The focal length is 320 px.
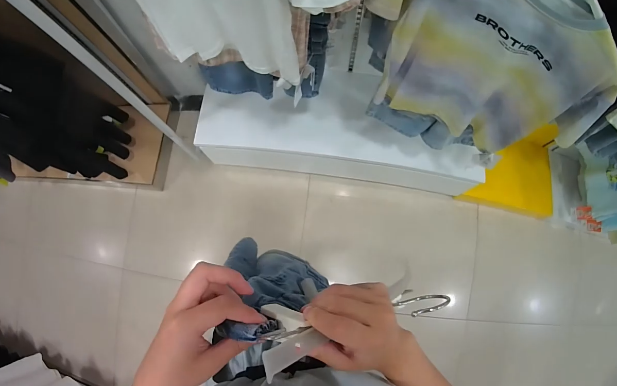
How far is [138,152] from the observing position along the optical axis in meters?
1.258

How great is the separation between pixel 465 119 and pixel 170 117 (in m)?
1.222

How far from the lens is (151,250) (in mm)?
1263

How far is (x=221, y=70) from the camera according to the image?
73.1 cm

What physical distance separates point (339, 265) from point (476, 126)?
844mm

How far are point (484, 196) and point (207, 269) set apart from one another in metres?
1.458

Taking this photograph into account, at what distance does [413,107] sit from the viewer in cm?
64.8

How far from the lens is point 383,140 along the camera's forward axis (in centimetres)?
105.1

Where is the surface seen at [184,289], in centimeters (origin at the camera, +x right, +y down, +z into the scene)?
(-9.4, 7.3, 22.1)

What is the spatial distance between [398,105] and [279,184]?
2.377ft

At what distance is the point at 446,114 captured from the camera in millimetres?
619

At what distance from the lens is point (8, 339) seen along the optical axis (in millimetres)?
1107

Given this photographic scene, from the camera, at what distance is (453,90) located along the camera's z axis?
1.728 ft

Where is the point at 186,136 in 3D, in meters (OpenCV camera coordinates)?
(-0.571, -0.285, 1.424)

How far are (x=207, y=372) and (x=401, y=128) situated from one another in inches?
28.29

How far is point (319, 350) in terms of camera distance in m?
0.232

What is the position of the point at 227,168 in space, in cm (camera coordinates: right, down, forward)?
(-33.4, -10.7, 128.6)

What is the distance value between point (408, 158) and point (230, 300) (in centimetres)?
95.5
